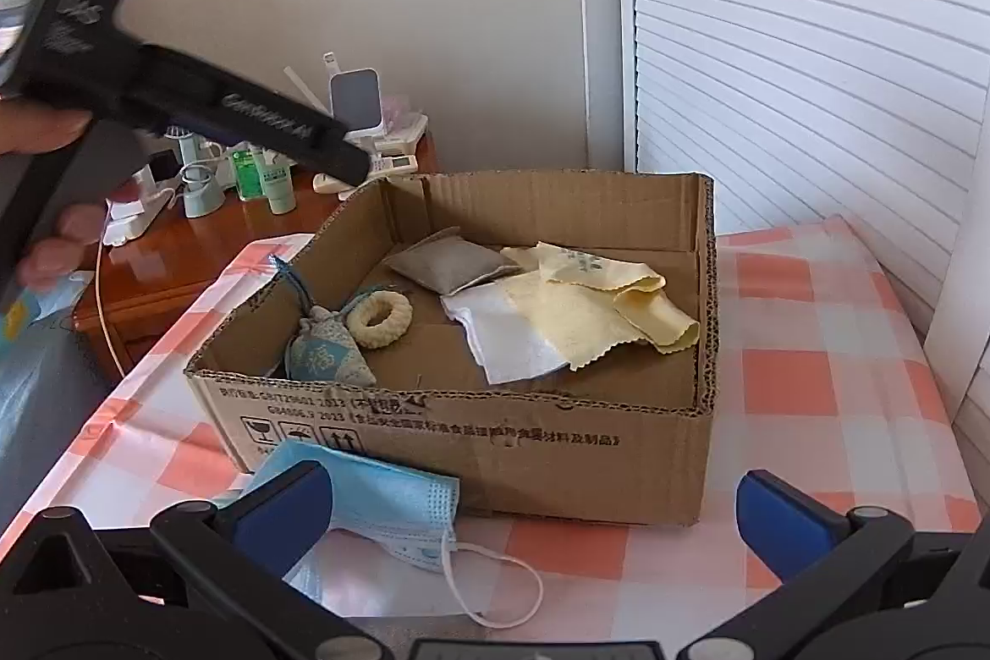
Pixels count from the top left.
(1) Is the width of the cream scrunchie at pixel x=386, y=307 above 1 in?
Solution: yes
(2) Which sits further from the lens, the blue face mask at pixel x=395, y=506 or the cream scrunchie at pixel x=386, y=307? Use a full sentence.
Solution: Ranking the cream scrunchie at pixel x=386, y=307 and the blue face mask at pixel x=395, y=506 by depth, the farther comes out as the cream scrunchie.
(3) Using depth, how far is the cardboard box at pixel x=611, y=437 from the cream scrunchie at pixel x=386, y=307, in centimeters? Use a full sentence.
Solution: Taking depth into account, the cardboard box at pixel x=611, y=437 and the cream scrunchie at pixel x=386, y=307 are 20.8 cm apart.
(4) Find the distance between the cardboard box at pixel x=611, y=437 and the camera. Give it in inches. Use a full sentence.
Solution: From the lens, the cardboard box at pixel x=611, y=437 is about 9.7 in away.
